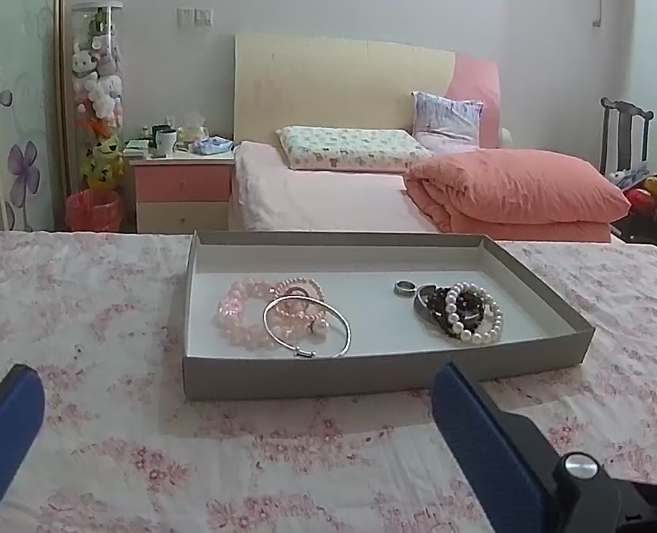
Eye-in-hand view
> I want to know how far the point at (450, 1) is from the camera. In metres, please. Round it. Tell me briefly.
2.2 meters.
> Which one's nearer, the point at (480, 34) or the point at (32, 498)? Tell me briefly.
Should be the point at (32, 498).
> Checking: how far is the point at (254, 391) from my camera right now (metres)? Round it. Tell me briefly.
Estimated at 0.3 meters.
> What is the depth value of the point at (226, 117) (metres)? Round it. Tell me briefly.
Roughly 2.2 meters from the viewpoint.
> Between the point at (479, 179) and the point at (221, 222), what's closest to the camera? Tell me briefly.
Looks like the point at (479, 179).
> Estimate, in the real 3D scene, the distance from the point at (226, 117) to the point at (254, 391). In metres, please. Round it. Tell me briefly.
2.2 meters
